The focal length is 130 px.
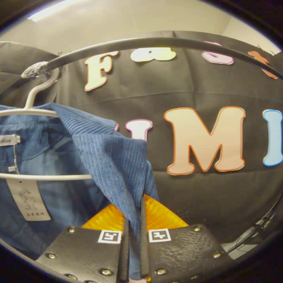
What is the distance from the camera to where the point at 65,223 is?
128 millimetres

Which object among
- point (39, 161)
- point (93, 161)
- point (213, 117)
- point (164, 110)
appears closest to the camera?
point (93, 161)

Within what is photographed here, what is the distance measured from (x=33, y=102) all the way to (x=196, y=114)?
508 millimetres

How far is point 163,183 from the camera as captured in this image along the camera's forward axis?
0.498 metres

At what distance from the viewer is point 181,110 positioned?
47.9cm

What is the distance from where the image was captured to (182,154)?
1.582 ft

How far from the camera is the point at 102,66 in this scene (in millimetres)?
629

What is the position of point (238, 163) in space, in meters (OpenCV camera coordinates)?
(0.404, 0.098, 0.401)

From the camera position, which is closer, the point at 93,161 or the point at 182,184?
the point at 93,161

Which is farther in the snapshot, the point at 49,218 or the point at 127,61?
the point at 127,61

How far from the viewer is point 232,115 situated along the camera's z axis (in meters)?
0.406

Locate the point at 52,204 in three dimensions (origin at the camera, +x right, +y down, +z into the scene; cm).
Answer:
(-13.2, 10.7, 13.0)

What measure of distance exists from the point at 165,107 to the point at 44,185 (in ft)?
1.675

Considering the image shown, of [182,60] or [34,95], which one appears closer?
[34,95]

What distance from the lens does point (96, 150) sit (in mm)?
108

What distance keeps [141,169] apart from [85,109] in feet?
2.185

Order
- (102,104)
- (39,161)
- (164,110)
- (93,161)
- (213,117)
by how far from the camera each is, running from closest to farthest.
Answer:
(93,161) < (39,161) < (213,117) < (164,110) < (102,104)

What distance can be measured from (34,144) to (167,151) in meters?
0.460

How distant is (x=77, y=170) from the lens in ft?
0.510

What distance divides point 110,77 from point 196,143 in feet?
1.939

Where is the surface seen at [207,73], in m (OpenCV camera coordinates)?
(0.310, -0.355, 0.446)

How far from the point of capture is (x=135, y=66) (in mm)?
560

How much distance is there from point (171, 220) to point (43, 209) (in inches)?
7.32
